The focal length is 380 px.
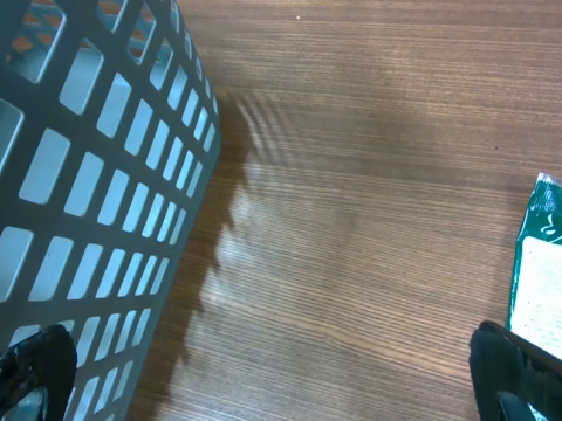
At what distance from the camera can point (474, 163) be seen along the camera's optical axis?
0.29 metres

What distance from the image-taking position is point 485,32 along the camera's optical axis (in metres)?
0.32

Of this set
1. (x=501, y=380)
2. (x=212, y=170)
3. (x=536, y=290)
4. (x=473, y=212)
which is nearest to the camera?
(x=501, y=380)

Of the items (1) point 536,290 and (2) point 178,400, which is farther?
(2) point 178,400

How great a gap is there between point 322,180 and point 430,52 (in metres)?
0.14

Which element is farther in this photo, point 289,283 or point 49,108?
point 289,283

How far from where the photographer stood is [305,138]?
0.33 m

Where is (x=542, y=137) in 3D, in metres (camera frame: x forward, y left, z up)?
(0.288, -0.197, 0.055)

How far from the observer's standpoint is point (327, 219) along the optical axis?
305 mm

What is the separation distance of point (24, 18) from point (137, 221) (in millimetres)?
114

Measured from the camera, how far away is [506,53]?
0.31 m

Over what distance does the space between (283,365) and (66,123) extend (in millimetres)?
222

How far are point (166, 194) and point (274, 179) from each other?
107 mm

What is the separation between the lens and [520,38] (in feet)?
1.02

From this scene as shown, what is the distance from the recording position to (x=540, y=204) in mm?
269

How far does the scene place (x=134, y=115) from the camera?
0.602ft

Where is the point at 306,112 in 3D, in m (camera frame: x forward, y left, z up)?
(0.330, -0.022, 0.085)

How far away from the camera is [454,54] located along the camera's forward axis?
1.040 feet

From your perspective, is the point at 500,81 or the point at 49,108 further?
the point at 500,81

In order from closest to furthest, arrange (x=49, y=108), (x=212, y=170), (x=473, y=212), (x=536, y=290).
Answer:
(x=49, y=108)
(x=536, y=290)
(x=473, y=212)
(x=212, y=170)

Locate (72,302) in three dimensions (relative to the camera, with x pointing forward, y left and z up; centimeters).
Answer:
(17.1, 9.6, -4.2)

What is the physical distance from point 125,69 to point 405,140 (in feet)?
0.72

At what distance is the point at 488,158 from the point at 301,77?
0.551ft
